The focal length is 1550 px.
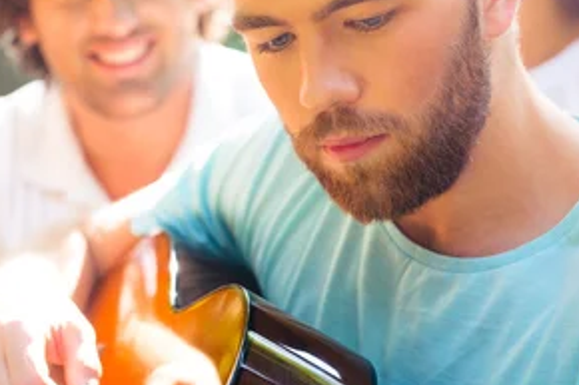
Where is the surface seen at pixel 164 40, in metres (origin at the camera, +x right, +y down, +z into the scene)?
(-0.19, -0.23, 2.34)

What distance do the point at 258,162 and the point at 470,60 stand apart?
407 millimetres

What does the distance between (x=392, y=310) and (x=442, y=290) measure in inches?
2.9

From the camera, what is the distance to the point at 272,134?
1.87 meters

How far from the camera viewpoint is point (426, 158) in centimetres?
152

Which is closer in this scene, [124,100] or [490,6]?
[490,6]

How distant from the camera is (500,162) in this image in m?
1.56

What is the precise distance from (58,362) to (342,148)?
1.45 ft

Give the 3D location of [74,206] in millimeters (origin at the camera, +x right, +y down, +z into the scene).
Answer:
(-317, 21, 2283)

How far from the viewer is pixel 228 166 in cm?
189

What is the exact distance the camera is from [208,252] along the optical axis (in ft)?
6.14

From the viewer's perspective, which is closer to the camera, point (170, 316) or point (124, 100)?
point (170, 316)

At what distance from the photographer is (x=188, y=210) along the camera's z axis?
6.19 ft

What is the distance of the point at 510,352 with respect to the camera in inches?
59.2

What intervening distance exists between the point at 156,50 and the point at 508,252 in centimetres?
93

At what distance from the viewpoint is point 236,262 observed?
1869 millimetres

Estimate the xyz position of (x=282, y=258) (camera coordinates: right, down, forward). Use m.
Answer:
(-0.01, 0.08, 1.77)

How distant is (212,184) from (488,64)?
0.47 m

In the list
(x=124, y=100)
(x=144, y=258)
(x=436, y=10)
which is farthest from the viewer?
(x=124, y=100)

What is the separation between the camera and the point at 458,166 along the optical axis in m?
1.55

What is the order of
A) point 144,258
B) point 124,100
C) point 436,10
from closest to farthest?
point 436,10
point 144,258
point 124,100

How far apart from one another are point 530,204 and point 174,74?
0.90 metres

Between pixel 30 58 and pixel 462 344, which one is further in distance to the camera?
pixel 30 58
